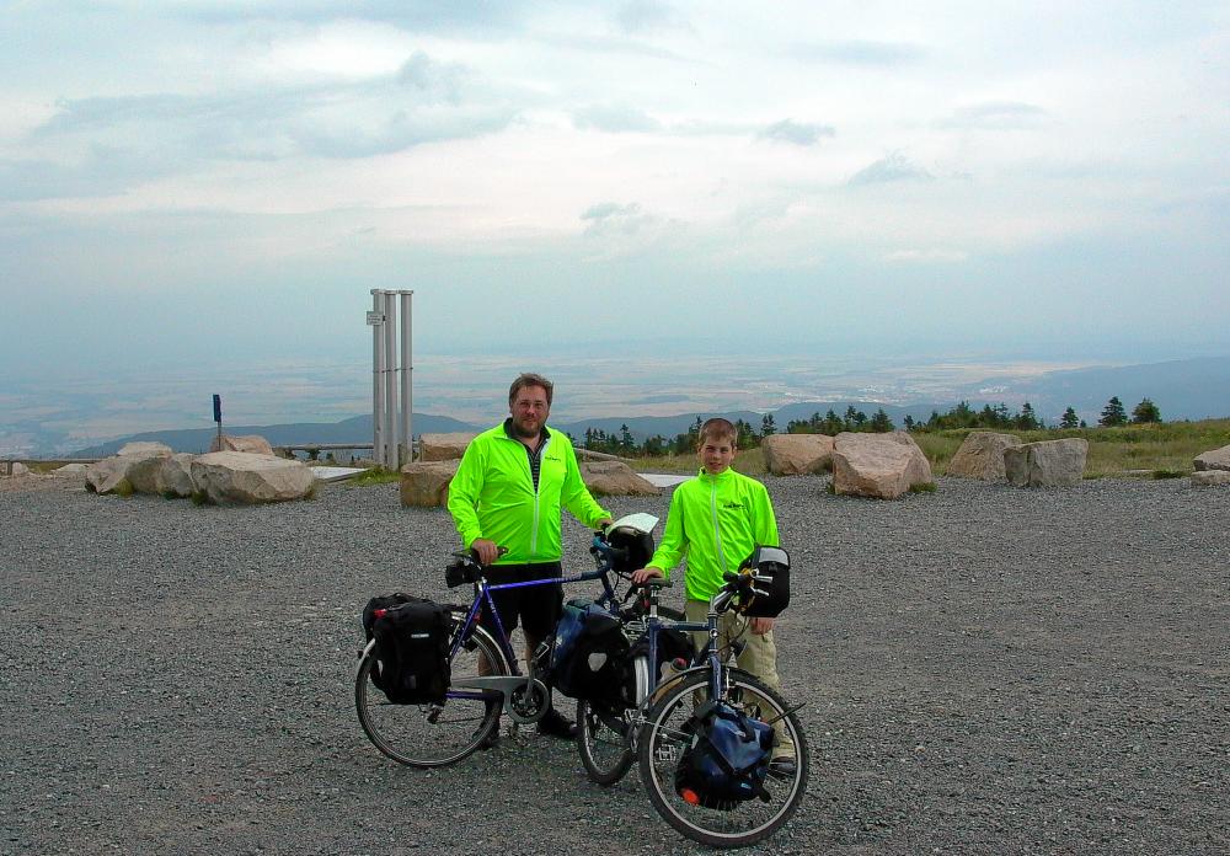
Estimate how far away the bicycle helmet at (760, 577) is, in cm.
481.6
